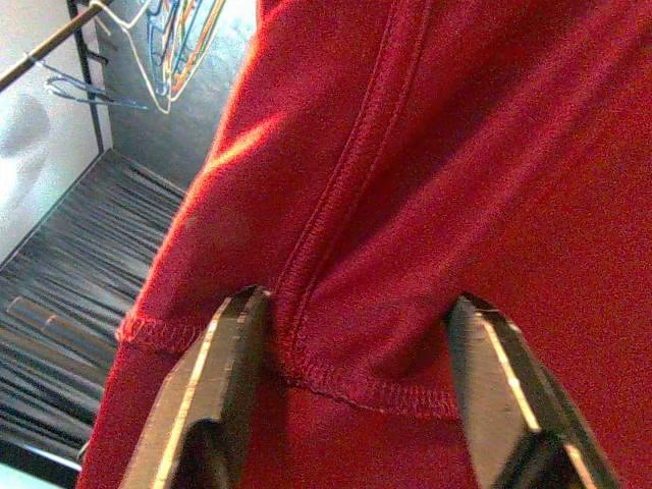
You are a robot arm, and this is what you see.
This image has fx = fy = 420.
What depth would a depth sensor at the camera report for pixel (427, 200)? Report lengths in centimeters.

9.9 cm

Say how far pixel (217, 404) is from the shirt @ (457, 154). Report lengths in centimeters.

7.6 cm

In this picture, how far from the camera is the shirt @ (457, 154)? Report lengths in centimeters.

9.9 cm

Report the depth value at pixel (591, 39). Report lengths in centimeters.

9.6 cm

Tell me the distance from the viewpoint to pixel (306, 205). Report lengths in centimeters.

9.8 cm

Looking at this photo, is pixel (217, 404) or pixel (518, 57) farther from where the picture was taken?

pixel (518, 57)

